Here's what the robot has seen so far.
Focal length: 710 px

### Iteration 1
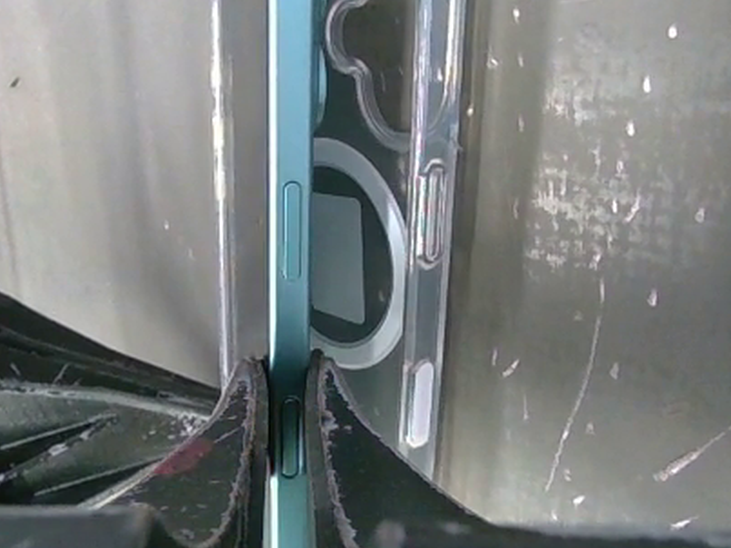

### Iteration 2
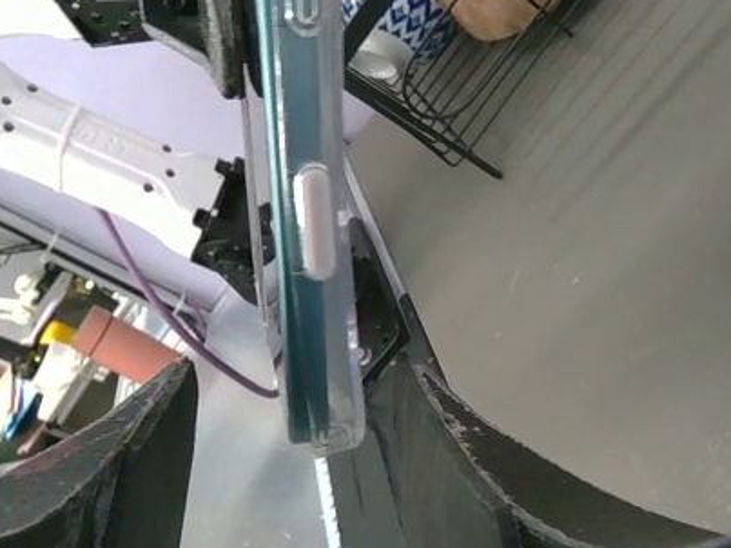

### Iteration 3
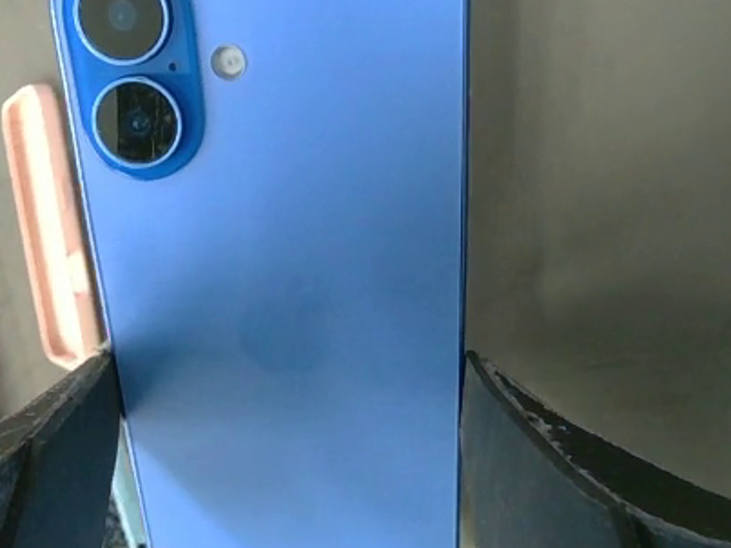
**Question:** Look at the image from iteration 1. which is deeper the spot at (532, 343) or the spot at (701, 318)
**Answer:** The spot at (532, 343).

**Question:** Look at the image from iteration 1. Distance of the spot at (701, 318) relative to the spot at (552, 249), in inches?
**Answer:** 1.1 inches.

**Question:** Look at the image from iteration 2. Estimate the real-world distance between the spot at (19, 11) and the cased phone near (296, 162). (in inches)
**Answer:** 11.9 inches.

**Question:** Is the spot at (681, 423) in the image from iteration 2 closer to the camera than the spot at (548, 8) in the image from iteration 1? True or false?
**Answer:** False.

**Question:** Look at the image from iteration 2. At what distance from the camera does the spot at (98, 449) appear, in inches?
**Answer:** 3.6 inches.

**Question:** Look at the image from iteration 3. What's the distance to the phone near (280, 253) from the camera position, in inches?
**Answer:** 5.1 inches.

